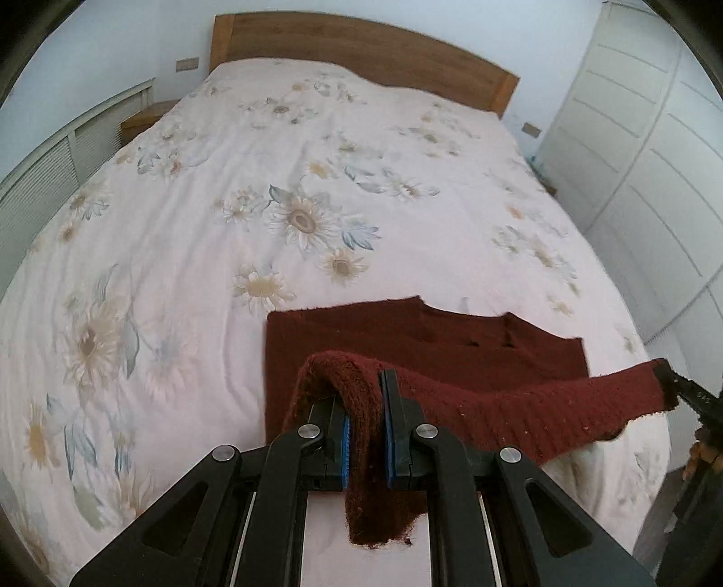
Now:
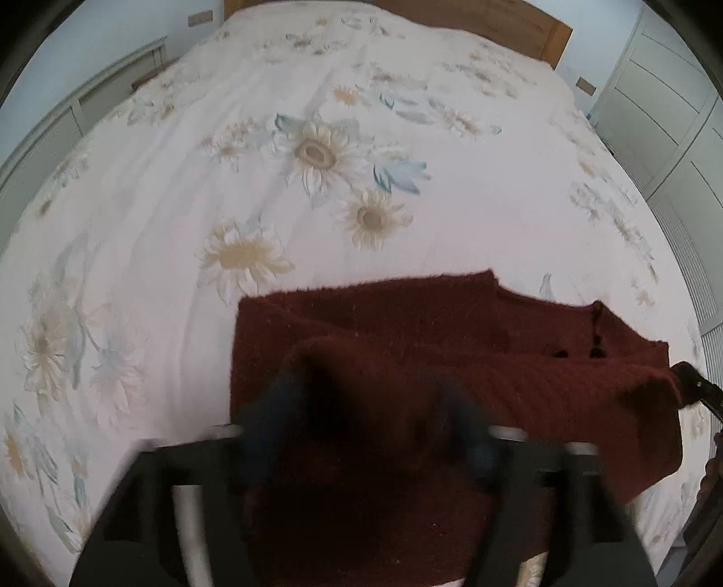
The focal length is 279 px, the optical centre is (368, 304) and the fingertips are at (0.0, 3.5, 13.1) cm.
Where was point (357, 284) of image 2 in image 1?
[336, 306]
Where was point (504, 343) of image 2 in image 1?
[429, 339]
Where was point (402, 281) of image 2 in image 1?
[362, 304]
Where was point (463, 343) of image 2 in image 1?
[399, 340]
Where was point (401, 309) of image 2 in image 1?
[361, 321]
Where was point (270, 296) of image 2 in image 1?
[286, 313]
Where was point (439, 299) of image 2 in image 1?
[386, 313]
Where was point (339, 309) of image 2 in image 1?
[327, 321]
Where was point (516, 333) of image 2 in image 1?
[439, 333]
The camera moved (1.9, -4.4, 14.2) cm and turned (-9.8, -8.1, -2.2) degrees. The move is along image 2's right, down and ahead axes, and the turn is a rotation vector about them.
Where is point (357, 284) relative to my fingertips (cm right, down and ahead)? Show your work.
Same point in image 1: (336, 306)
Lens distortion: small
With the camera's turn undone = (336, 306) rotated by (9.8, 8.1, 2.2) degrees = (376, 257)
Disparity in y = 257 - 284 = -27 px
Pixels from centre = 257 - 304 = -47 px
Depth = (focal length × move down - pixels from centre × move ahead) / disparity = (279 × (-4.4) - (-47) × 14.2) / (-27) = (-1227.6 - (-667.4)) / (-27) = -560.2 / (-27) = 20.7 cm
Right of the camera = (x - centre x) × depth / focal length = (357 - 368) × 20.7 / 279 = -0.8 cm
Down from the camera = (y - centre y) × depth / focal length = (284 - 304) × 20.7 / 279 = -1.5 cm
Offset = (right, down, depth) - fingertips = (-0.8, -1.5, 20.7) - (0.0, 3.5, 13.1) = (-0.8, -5.0, 7.6) cm
Between the fingers? no
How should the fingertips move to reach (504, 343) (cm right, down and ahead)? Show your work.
Same point in image 1: (429, 339)
Lens distortion: too large to triangulate
Depth by eye ≈ 20.3 cm
Right of the camera ≈ 10.9 cm
Down from the camera ≈ 3.1 cm
Offset = (right, down, depth) - fingertips = (10.9, 3.1, 20.3) - (0.0, 3.5, 13.1) = (10.9, -0.4, 7.2) cm
Between the fingers? no
